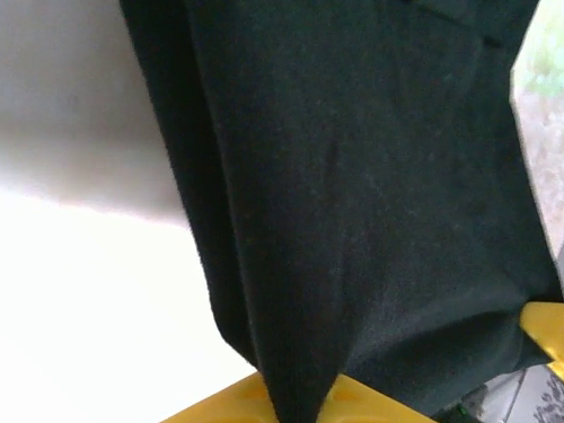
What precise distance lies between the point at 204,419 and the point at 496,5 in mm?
300

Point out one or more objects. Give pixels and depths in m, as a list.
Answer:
- cloth (347,185): 0.195 m

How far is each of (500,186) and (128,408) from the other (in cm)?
25.1

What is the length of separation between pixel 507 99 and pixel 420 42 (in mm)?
106

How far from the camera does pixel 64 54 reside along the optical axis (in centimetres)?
13.1

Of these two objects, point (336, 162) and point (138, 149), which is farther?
point (336, 162)

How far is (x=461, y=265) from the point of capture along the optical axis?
0.240 meters

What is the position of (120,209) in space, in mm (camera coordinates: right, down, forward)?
(-56, -1, 155)

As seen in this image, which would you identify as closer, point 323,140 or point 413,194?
point 323,140

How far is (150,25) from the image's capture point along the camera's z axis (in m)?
0.133

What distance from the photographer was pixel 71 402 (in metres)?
0.162

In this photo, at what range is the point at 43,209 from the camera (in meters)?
0.138

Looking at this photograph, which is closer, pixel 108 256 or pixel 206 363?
pixel 108 256

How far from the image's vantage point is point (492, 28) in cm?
28.1

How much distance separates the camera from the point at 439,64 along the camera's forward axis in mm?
246

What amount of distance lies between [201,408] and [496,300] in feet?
0.751

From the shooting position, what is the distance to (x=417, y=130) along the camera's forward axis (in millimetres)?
234

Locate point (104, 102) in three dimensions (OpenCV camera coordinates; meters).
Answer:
(-0.056, -0.034, 0.142)
